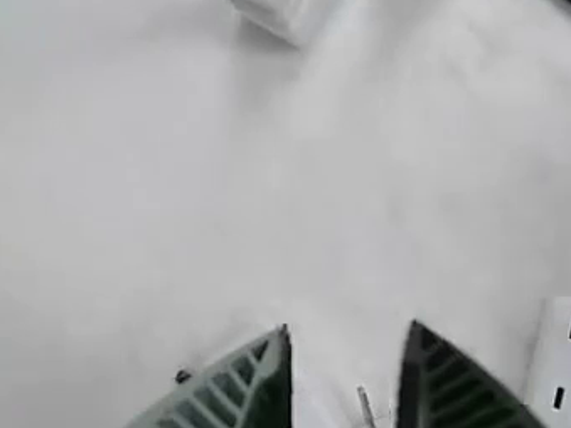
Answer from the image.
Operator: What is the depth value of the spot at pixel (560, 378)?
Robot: about 9.0 in
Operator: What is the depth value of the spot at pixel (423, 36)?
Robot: about 9.1 in
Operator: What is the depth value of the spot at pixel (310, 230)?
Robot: about 9.5 in
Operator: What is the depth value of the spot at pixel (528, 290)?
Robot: about 9.0 in
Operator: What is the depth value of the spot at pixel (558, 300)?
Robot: about 9.0 in
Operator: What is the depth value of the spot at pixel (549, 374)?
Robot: about 9.1 in
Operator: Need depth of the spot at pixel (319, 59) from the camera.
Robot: about 9.4 in
